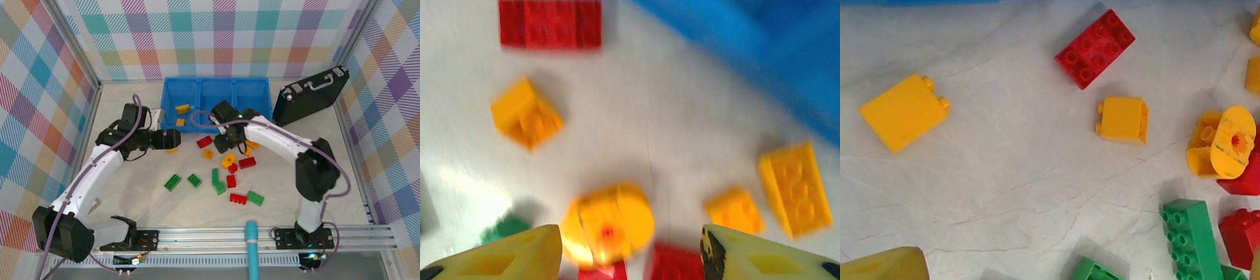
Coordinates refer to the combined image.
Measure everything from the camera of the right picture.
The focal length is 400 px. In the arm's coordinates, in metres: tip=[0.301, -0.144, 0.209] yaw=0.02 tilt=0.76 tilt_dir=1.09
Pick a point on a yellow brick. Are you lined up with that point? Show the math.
Yellow brick: pixel (904, 112)
Spot straight below the gripper: (968, 222)
Gap right in the image ≈ -0.044 m
Gap up in the image ≈ 0.065 m
Image right, in the arm's axes = (cos(yaw), sin(yaw)) = (cos(0.02), sin(0.02)) = (1.000, 0.020)
Image up, in the arm's axes = (-sin(yaw), cos(yaw)) = (-0.020, 1.000)
Move = gap right × image right + gap up × image up = -0.044 × (1.000, 0.020) + 0.065 × (-0.020, 1.000) = (-0.045, 0.064) m
Goal = tip + move = (0.301, -0.144) + (-0.045, 0.064) = (0.256, -0.080) m
Length of the move = √((-0.045)² + 0.064²) = 0.078 m
Lined up (within 0.02 m)? 0.078 ≥ 0.02, so no
